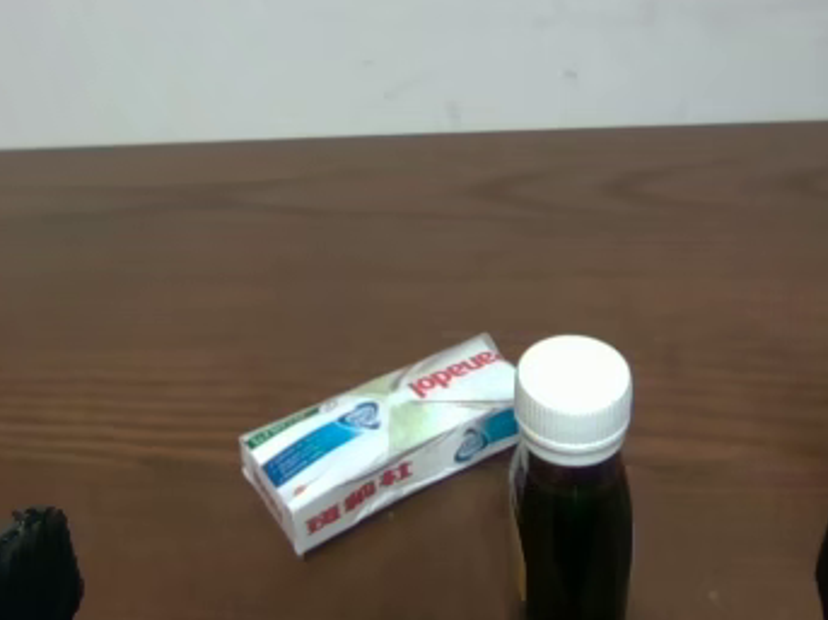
### the white cap how wide
(in centimeters) Round it. Answer in a sentence.
My estimate is 3 cm.

### the white cap vs the white toothpaste box, which is further away
Answer in a sentence.
The farther one is the white toothpaste box.

### Taking depth into account, what's the distance between the bottle at <570, 500> and the white cap at <575, 375>? (in centimeters) Round it. Answer in a sentence.
It's about 3 cm.

